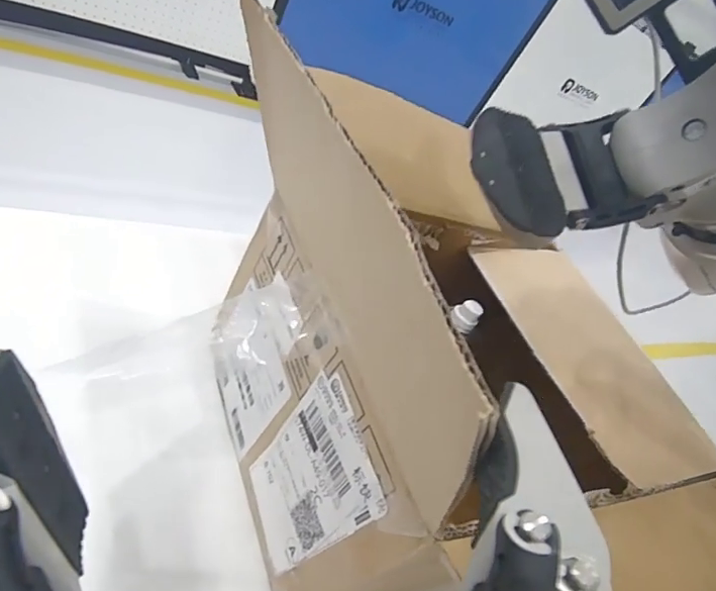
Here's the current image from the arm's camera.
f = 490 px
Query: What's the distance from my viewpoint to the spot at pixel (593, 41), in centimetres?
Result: 338 cm or so.
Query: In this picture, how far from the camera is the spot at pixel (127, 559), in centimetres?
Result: Somewhere near 26 cm.
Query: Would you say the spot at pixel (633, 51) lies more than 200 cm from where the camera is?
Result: yes
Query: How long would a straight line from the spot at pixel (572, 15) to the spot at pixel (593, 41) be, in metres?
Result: It comes to 0.30 m.
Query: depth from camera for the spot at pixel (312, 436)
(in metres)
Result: The camera is 0.26 m from the spot at pixel (312, 436).
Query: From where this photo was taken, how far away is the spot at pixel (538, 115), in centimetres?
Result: 368 cm, roughly.
